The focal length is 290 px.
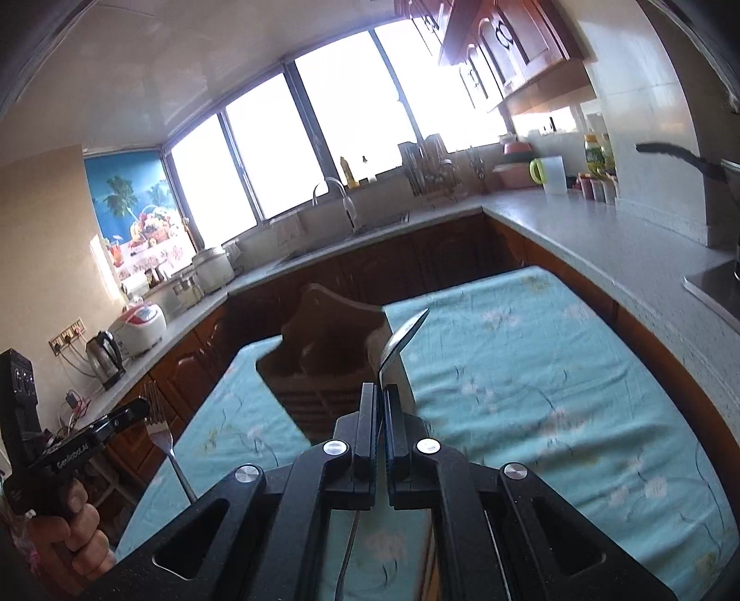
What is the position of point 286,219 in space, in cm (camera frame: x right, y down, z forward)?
(-60.5, -66.4, 178.9)

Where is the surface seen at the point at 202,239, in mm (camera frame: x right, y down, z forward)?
(-1523, -680, 2098)

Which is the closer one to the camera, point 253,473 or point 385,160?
point 253,473

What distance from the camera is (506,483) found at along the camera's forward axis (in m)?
0.060

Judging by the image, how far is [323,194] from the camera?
1710 millimetres

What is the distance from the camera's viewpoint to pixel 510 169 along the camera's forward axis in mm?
1261

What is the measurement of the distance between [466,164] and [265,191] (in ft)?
4.783

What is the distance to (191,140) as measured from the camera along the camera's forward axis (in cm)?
171.2

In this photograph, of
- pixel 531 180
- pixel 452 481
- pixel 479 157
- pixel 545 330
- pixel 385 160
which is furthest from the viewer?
pixel 385 160

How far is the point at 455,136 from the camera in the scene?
157.1 cm

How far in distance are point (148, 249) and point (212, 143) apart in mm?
1002

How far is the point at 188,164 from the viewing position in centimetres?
181.6

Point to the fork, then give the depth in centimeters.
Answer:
[163,438], 18.0 centimeters

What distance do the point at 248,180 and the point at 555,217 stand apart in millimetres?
2080

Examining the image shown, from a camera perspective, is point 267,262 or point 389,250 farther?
point 267,262

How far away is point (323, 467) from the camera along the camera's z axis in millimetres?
69

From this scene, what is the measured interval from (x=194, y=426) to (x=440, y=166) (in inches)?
61.31

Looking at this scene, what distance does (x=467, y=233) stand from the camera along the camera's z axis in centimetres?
118.7

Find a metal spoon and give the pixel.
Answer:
[400, 338]
